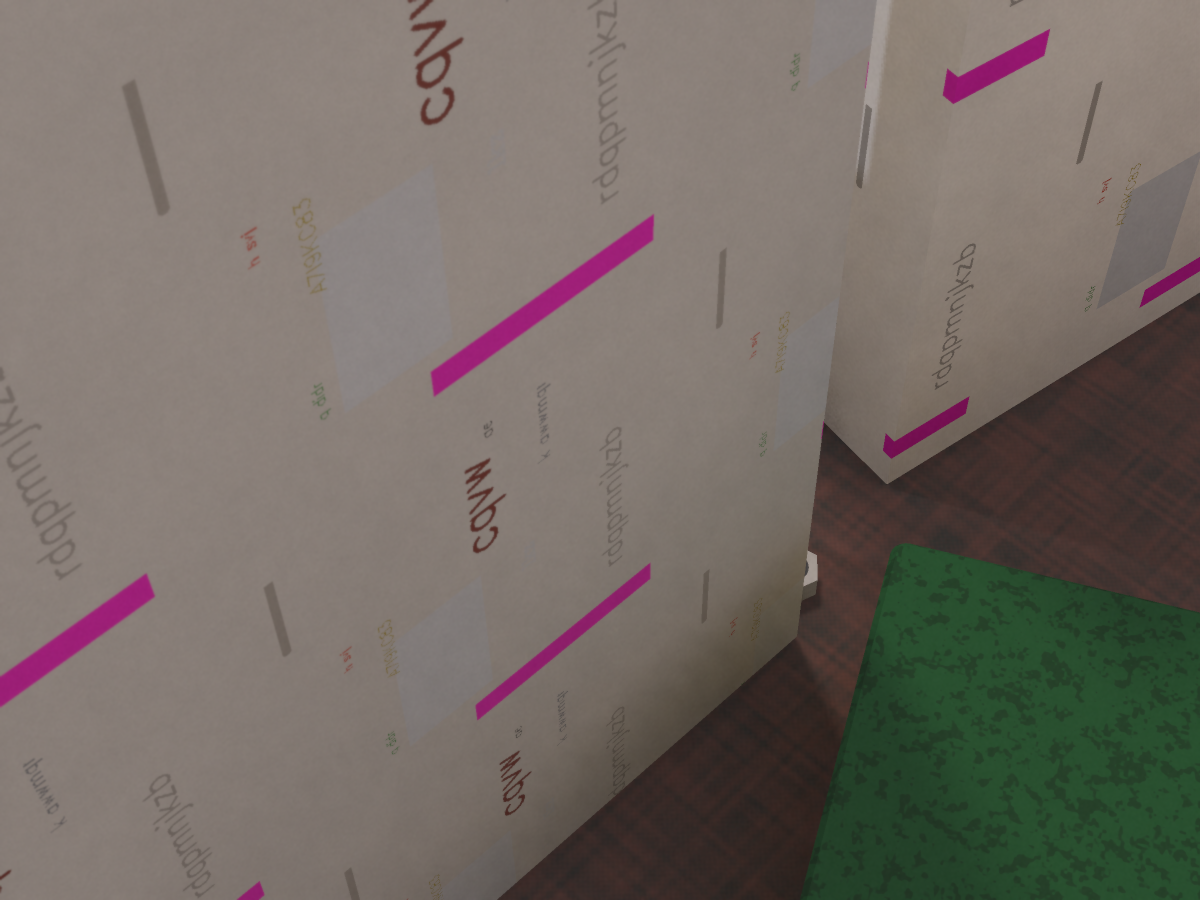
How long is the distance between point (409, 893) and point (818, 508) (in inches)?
4.67

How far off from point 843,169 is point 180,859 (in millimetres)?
122

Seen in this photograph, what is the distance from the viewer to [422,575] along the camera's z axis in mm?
233

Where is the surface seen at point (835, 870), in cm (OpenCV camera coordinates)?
(3.5, 6.2, 27.7)

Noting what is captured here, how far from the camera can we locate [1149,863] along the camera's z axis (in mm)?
277

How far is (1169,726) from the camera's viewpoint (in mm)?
291

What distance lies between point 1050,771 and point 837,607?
7.1 cm

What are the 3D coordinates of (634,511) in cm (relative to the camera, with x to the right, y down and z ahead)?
(0.5, 0.9, 26.5)

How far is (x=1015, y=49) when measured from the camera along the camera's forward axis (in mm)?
289

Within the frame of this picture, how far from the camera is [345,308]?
19.0cm

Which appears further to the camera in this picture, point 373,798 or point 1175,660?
point 1175,660

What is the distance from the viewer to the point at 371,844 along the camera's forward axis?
0.267 m

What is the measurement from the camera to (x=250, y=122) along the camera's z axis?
164 mm

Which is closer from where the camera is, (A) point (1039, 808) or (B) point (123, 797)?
(B) point (123, 797)

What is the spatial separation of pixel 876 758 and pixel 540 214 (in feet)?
0.396

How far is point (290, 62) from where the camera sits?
6.44 inches

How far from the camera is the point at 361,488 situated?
211 millimetres

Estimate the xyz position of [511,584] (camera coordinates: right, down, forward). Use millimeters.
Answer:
(-12, 18, 251)

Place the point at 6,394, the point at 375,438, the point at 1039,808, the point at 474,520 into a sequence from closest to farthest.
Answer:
the point at 6,394
the point at 375,438
the point at 474,520
the point at 1039,808

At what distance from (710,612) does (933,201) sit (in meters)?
0.076

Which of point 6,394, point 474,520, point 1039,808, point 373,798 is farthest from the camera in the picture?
point 1039,808

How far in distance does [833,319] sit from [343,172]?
0.114 m

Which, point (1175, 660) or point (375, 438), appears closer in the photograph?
point (375, 438)
